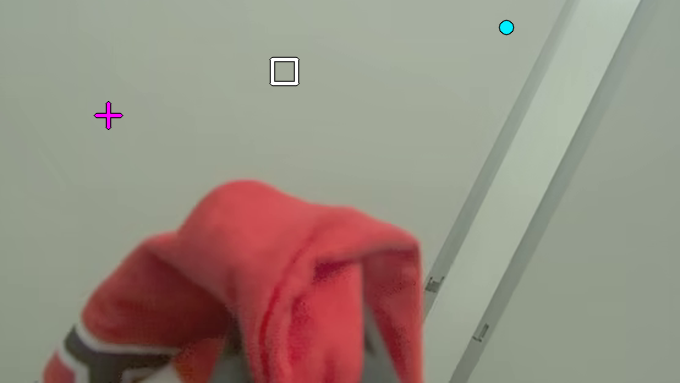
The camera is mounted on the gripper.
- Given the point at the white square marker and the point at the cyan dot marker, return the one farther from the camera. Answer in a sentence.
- Out of the point at the white square marker and the point at the cyan dot marker, the one further from the camera is the point at the cyan dot marker.
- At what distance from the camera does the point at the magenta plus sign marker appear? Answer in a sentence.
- The distance between the lens and the point at the magenta plus sign marker is 0.601m.
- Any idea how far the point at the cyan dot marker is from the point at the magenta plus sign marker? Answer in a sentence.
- The Euclidean distance from the point at the cyan dot marker to the point at the magenta plus sign marker measures 0.736m.
